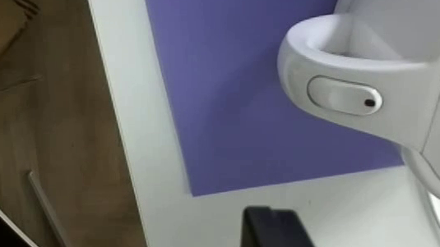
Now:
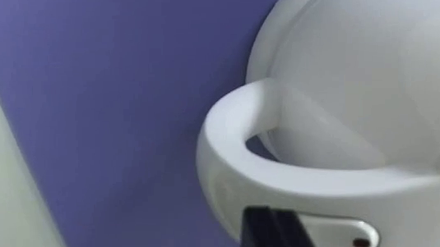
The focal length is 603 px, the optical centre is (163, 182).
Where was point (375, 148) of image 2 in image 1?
[399, 53]
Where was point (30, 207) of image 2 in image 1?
[155, 95]
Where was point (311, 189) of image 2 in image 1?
[344, 65]
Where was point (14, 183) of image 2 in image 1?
[147, 75]
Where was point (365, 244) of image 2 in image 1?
[372, 104]
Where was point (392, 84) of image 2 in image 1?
[420, 12]
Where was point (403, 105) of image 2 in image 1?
[422, 25]
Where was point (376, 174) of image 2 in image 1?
[389, 61]
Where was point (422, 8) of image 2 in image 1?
out of view
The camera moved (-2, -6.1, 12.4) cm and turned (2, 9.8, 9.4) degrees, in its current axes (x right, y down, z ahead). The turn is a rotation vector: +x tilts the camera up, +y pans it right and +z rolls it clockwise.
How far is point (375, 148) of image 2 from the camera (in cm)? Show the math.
In image 1: (399, 53)
Lens distortion: small
Corrected for the turn = (399, 53) rotated by (-2, -9.8, -9.4) degrees = (265, 54)
Parallax in x = 265 - 375 = -110 px
Pixels from centre = 265 - 163 = 102 px
Depth = (focal length × move right - pixels from centre × move ahead) / parallax = (603 × (-2) - 102 × 12.4) / (-110) = (-1206 - 1264.8) / (-110) = -2470.8 / (-110) = 22.5 cm
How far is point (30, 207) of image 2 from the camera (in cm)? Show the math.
In image 1: (155, 95)
Lens distortion: small
Corrected for the turn = (155, 95) rotated by (-2, -9.8, -9.4) degrees = (39, 126)
Parallax in y = 126 - 207 = -81 px
Pixels from centre = 126 - 182 = -56 px
Depth = (focal length × move down - pixels from centre × move ahead) / parallax = (603 × (-6.1) - (-56) × 12.4) / (-81) = (-3678.3 - (-694.4)) / (-81) = -2983.9 / (-81) = 36.8 cm
